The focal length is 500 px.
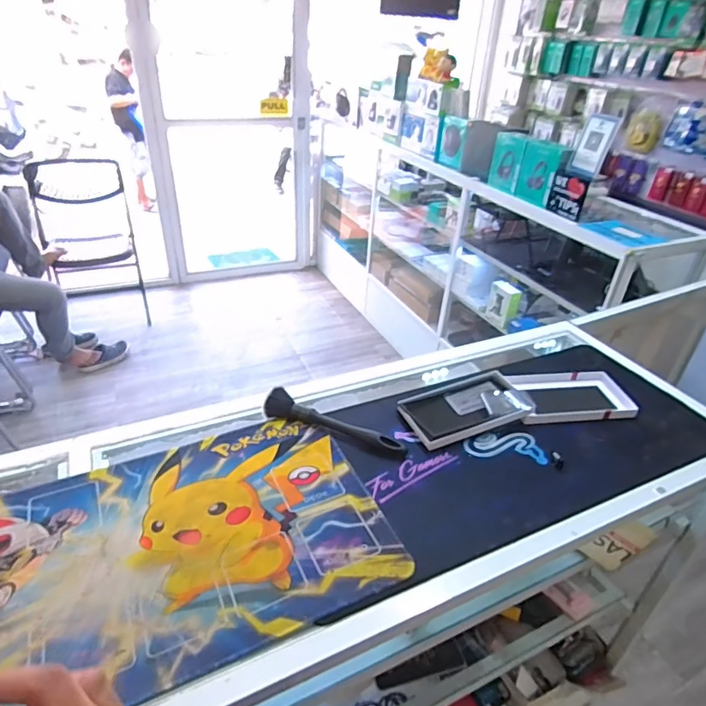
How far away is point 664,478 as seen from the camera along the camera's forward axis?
66.5 centimetres

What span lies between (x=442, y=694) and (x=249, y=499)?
2.245 feet

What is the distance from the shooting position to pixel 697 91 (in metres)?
1.948

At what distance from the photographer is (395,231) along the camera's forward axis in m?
2.622

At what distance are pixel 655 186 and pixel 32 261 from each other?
293.1 centimetres

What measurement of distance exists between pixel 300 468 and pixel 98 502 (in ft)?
0.785

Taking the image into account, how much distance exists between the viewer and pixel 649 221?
2.294 meters

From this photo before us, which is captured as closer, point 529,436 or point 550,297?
point 529,436

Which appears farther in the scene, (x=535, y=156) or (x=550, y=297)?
(x=550, y=297)

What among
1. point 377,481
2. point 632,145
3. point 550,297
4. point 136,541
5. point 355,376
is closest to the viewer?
point 136,541

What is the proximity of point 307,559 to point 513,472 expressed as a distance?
30.3cm

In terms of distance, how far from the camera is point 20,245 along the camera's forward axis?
2327 mm

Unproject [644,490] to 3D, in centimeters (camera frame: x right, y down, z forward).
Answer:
(38.0, 17.9, 65.1)

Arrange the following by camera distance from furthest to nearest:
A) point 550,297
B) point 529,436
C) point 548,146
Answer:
1. point 550,297
2. point 548,146
3. point 529,436

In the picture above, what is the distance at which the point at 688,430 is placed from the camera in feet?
2.431

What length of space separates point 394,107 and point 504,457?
2049 mm

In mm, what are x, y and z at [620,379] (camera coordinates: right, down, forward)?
(449, 45, 837)

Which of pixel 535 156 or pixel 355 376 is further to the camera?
pixel 535 156

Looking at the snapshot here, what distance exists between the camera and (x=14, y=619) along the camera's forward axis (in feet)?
1.552

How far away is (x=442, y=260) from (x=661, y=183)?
101.2 cm

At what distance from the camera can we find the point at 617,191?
2457mm

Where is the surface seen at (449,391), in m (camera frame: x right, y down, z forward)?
(0.150, 0.059, 0.778)

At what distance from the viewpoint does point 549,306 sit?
1.974 m
